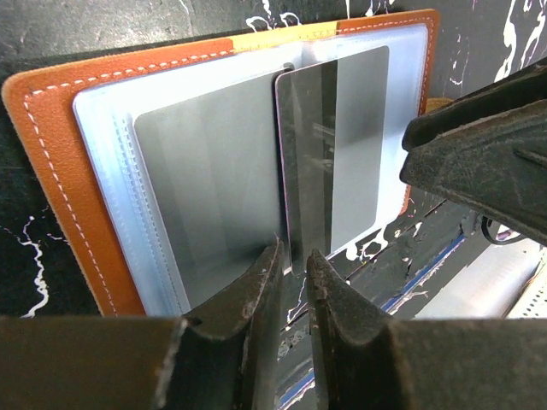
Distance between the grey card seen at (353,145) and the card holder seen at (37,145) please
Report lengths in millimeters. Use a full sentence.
The distance from the grey card seen at (353,145) to the card holder seen at (37,145) is 109 mm.
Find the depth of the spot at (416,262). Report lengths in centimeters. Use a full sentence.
The camera is separated from the spot at (416,262) by 28.5 cm.
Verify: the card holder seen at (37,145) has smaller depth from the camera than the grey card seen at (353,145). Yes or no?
Yes
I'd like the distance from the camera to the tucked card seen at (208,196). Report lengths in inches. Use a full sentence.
Relative to the camera, the tucked card seen at (208,196) sits at a depth of 4.6 in.
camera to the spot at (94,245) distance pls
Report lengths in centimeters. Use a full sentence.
The camera sees the spot at (94,245) at a depth of 10.3 cm.
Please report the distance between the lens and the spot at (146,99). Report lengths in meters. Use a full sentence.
Along the camera's viewing axis, the spot at (146,99) is 0.094 m out.
